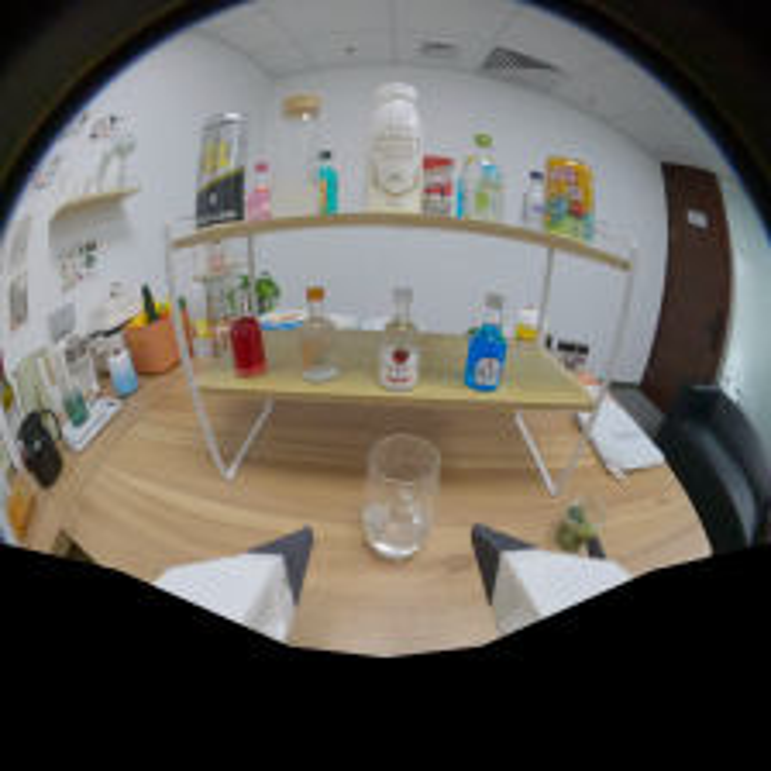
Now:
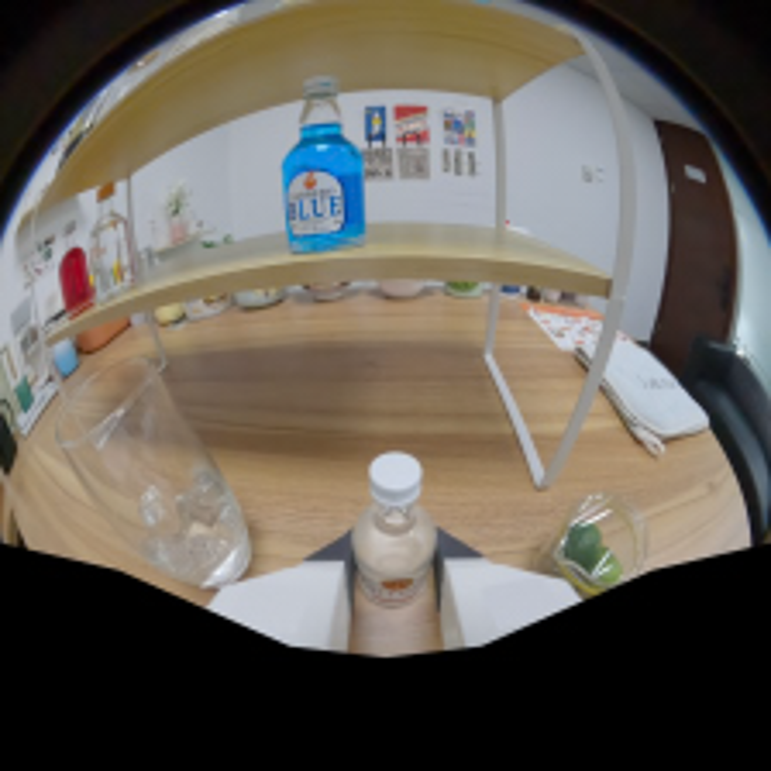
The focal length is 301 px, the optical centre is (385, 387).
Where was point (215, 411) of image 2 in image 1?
[347, 452]
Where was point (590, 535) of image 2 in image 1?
[579, 511]
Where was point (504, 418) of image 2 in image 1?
[530, 459]
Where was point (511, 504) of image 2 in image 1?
[539, 504]
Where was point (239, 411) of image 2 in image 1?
[368, 453]
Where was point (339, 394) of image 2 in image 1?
[433, 443]
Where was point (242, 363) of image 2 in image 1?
[350, 415]
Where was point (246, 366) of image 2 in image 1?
[355, 418]
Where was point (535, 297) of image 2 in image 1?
hidden
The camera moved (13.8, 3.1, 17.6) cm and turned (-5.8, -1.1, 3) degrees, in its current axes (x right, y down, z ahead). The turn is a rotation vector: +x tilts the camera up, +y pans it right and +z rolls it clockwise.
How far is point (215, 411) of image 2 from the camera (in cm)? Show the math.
Same point in image 1: (347, 452)
Lens distortion: too large to triangulate
Depth ≈ 28.7 cm
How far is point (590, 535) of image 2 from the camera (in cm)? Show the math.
Same point in image 1: (579, 511)
Lens distortion: too large to triangulate
Depth ≈ 11.4 cm
